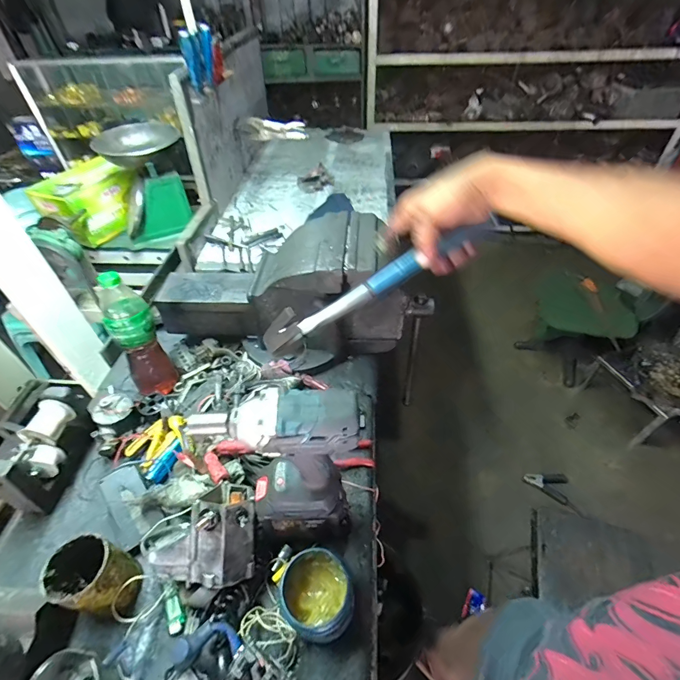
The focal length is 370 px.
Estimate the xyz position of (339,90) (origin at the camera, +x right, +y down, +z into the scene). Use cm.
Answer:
(-0.5, -164.5, 245.5)

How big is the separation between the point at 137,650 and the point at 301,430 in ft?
1.372

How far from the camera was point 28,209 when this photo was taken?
59.56 inches

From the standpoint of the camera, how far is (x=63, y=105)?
1.431m

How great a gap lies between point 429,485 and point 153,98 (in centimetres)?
187.0

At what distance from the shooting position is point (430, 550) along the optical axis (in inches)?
58.06

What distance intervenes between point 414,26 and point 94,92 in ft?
5.968

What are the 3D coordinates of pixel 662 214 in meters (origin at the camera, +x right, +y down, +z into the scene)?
(0.258, -0.101, 0.298)

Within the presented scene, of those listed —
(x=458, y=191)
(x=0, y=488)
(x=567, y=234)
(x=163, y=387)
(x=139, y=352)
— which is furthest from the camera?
(x=163, y=387)

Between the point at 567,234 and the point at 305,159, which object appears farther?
the point at 305,159

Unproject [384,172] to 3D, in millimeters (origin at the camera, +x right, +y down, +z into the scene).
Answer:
(182, -683, 1522)

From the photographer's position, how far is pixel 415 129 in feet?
7.918

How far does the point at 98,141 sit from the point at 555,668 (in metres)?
1.581

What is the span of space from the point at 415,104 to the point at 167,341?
240.5 cm

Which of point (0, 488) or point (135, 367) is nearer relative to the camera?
point (0, 488)

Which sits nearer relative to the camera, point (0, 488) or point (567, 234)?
point (567, 234)

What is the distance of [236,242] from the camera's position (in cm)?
114.2

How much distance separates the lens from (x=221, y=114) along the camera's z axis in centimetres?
119.0

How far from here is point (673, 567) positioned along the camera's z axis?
95.5 cm

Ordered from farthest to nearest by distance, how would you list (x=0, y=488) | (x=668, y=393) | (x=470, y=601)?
(x=668, y=393)
(x=470, y=601)
(x=0, y=488)

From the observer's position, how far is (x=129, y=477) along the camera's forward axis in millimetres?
597

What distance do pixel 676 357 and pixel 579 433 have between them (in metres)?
0.566

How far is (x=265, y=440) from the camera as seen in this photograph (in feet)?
1.178
